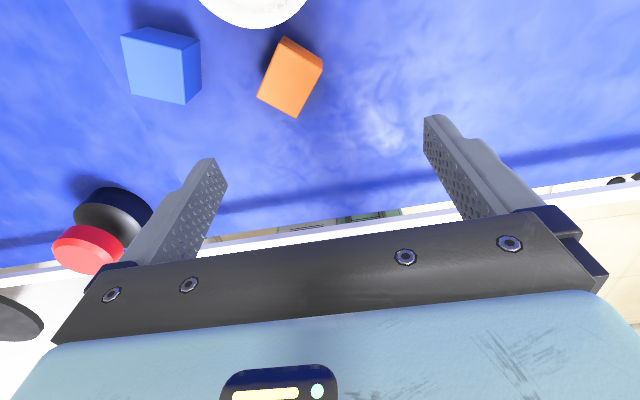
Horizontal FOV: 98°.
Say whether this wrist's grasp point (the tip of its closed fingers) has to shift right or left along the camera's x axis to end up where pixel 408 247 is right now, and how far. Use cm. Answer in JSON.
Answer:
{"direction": "right", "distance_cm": 2.1}

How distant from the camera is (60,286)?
1.004 m

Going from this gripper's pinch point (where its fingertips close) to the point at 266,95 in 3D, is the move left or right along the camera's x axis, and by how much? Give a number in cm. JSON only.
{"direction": "left", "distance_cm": 5.1}

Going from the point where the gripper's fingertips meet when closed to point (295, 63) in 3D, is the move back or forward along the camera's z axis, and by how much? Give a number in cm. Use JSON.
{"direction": "forward", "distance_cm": 10.2}

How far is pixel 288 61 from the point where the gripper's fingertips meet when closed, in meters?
0.145

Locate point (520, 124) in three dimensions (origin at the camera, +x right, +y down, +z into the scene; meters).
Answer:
(0.239, -0.090, 0.331)

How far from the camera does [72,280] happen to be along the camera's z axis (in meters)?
1.048

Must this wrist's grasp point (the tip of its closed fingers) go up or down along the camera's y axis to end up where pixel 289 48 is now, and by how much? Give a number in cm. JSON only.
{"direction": "up", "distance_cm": 10.9}

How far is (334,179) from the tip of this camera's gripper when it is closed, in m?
0.231

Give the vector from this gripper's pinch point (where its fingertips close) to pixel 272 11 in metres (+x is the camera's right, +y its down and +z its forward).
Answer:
(-0.039, -0.133, 0.083)

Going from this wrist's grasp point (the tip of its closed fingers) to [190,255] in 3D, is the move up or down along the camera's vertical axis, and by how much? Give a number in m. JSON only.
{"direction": "down", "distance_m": 0.048}

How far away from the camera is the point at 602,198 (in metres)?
0.317

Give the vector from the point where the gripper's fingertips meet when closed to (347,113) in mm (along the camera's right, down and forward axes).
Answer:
(33, -75, 172)

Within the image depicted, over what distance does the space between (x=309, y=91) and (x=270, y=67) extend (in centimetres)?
4.1

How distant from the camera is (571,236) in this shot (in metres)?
0.069

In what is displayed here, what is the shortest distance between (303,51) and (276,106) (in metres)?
0.057

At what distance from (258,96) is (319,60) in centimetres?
7.0

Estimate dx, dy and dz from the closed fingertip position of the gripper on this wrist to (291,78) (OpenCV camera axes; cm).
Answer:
(-2.5, -8.9, 11.0)

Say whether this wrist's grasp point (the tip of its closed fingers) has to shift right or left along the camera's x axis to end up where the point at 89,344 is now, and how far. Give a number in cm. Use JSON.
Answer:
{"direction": "left", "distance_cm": 4.7}

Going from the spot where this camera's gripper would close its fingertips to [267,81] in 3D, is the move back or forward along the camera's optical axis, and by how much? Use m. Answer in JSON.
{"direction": "forward", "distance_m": 0.111}
